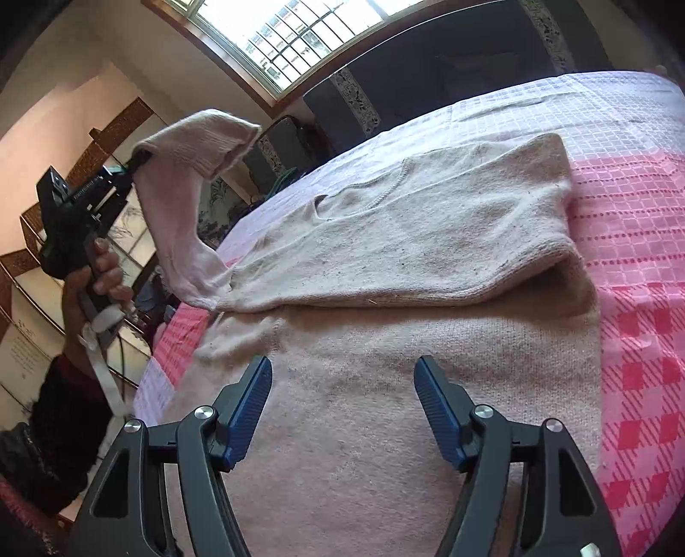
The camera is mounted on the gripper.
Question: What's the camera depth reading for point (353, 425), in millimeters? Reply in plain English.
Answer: It's 131 millimetres away.

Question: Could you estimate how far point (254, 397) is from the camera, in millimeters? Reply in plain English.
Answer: Point (254, 397) sits about 94 millimetres away.

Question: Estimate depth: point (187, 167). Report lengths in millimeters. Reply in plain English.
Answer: The depth is 259 millimetres.

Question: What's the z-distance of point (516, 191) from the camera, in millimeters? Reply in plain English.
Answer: Around 147 millimetres.

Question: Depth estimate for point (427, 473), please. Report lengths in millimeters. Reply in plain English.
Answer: That's 91 millimetres.

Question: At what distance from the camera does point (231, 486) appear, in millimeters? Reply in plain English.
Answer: 145 millimetres, roughly.

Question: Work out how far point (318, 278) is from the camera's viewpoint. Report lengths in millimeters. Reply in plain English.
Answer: That's 246 millimetres.

